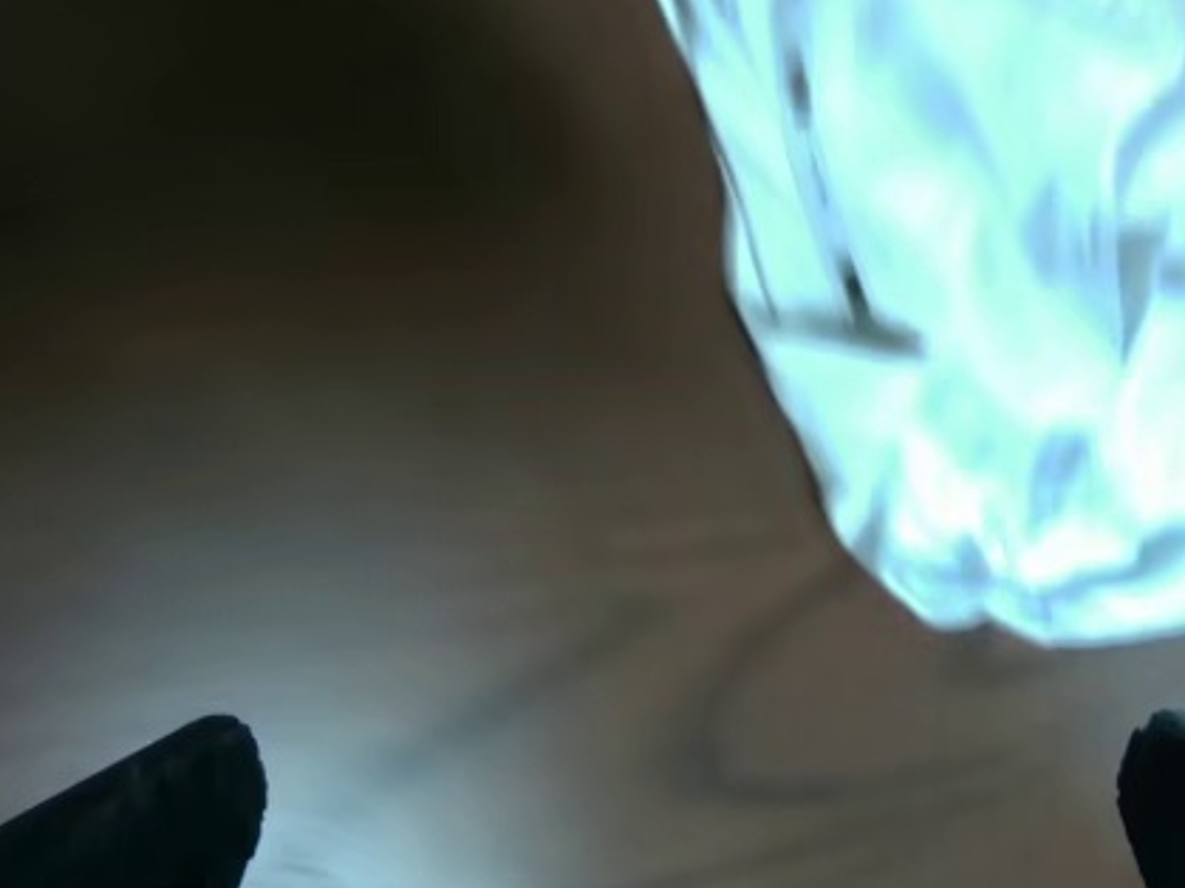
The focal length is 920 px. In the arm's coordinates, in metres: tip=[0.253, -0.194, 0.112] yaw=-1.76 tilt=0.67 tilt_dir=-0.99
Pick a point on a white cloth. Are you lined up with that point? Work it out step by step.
White cloth: at (1059, 123)
Where the gripper would land, going straight down: (415, 584)
Gap right in the image: about 0.199 m
Gap up in the image: about 0.135 m
Image right, in the arm's axes = (cos(yaw), sin(yaw)) = (cos(-1.76), sin(-1.76)) = (-0.188, -0.982)
Image up, in the arm's axes = (-sin(yaw), cos(yaw)) = (0.982, -0.188)
Move = gap right * image right + gap up * image up = 0.199 * (-0.188, -0.982) + 0.135 * (0.982, -0.188) = (0.095, -0.221) m
Goal = tip + move = (0.253, -0.194) + (0.095, -0.221) = (0.348, -0.415) m
Length of the move = sqrt(0.095^2 + (-0.221)^2) = 0.241 m
Lined up (within 0.02 m)? 0.241 >= 0.02, so no
